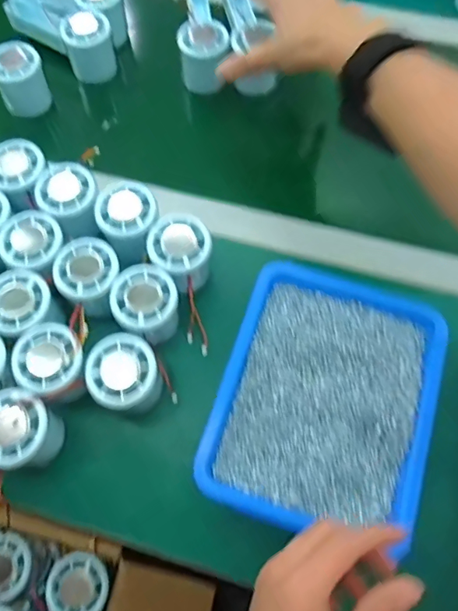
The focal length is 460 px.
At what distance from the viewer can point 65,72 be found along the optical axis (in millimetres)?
618

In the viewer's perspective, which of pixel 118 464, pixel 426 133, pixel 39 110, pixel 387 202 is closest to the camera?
pixel 426 133

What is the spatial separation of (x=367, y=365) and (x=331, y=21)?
0.966 feet

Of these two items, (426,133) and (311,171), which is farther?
(311,171)

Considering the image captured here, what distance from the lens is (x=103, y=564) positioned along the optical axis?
1.433 ft

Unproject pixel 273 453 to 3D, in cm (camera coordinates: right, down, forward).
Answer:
(3.7, 12.5, 39.4)

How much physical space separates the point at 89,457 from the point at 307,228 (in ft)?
1.067

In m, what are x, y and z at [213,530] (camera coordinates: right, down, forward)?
(-0.013, 0.185, 0.379)

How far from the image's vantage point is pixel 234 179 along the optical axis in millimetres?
684

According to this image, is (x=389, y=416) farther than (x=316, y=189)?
No

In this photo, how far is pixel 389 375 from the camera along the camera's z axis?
413mm

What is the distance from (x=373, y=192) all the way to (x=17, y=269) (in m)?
0.450

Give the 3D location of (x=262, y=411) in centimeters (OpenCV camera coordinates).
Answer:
(2.9, 9.3, 40.5)

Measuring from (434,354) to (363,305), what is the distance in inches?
2.89

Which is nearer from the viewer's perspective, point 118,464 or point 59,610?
point 118,464

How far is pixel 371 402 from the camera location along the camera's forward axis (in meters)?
0.404

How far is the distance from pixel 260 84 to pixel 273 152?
0.362 ft

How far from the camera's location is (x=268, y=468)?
389mm

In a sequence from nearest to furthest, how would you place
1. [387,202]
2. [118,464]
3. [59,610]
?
1. [118,464]
2. [59,610]
3. [387,202]

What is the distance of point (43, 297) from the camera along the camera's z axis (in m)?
0.395

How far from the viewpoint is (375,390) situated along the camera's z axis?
40.8 cm

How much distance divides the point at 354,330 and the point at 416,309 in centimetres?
5.8

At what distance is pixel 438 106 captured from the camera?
0.324 m
